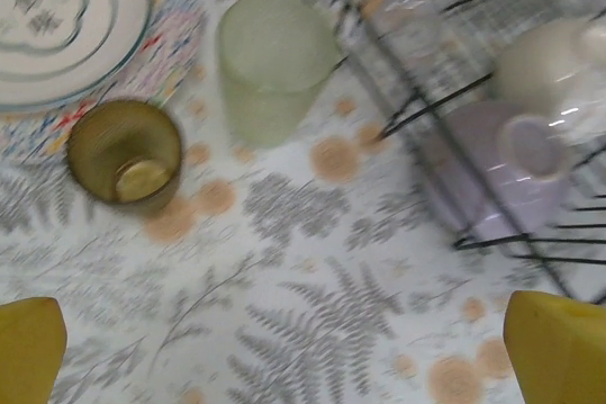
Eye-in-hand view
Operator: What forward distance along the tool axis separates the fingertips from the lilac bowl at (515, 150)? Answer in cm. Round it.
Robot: Approximately 20 cm.
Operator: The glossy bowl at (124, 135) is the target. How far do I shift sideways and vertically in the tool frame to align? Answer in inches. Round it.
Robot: 4 in left and 2 in down.
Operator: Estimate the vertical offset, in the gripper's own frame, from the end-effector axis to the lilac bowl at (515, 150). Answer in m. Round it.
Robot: 0.06 m down.
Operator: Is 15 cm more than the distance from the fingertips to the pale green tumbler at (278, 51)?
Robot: No.
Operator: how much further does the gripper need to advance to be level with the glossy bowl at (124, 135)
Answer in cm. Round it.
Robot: Approximately 23 cm.
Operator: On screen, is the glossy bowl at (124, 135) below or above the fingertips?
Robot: Above.
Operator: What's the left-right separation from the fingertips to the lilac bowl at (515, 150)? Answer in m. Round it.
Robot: 0.16 m right.
